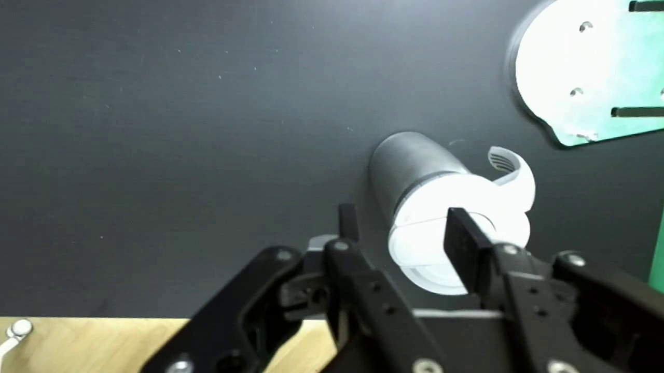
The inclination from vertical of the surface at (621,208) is 90°.
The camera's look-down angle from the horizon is 76°.
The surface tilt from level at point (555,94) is 3°.
